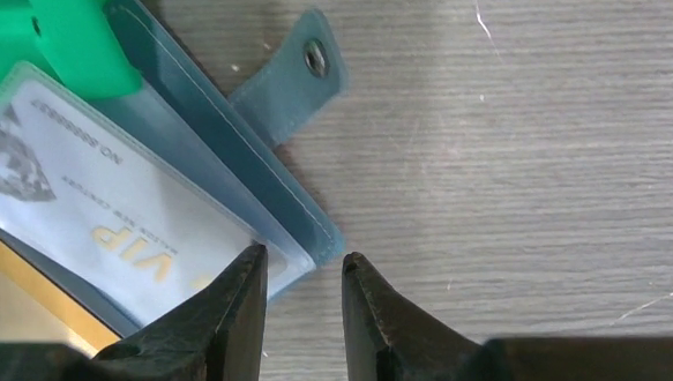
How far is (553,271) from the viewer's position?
0.184 m

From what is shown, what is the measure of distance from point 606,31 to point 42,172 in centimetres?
17.3

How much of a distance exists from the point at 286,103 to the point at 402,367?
0.349 ft

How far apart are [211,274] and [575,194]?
12.6 centimetres

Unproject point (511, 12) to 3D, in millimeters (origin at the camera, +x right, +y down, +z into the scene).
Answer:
(54, -55, 157)

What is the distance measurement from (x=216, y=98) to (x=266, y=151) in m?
0.022

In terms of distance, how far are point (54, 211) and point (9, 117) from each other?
0.097 feet

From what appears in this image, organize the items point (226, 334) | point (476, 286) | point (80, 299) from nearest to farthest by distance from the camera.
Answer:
point (226, 334) < point (80, 299) < point (476, 286)

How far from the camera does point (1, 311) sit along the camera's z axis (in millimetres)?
151

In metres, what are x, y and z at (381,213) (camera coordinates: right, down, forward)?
(0.015, 0.008, 0.171)

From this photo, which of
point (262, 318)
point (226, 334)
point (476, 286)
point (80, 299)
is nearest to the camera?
point (226, 334)

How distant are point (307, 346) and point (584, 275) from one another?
0.105 meters

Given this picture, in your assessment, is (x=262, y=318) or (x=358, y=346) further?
(x=262, y=318)

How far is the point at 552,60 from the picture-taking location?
0.533 feet

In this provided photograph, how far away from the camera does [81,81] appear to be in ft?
0.377

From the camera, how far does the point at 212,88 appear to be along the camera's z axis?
15.0cm

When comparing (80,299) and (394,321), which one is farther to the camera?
(80,299)

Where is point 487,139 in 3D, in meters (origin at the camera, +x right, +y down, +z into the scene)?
(0.050, -0.017, 0.168)

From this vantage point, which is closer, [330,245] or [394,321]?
[394,321]

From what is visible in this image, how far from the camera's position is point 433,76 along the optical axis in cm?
16.0

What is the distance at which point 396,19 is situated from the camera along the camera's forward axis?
0.154 m

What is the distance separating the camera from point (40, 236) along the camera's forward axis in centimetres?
14.1

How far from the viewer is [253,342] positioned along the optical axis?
0.365 ft
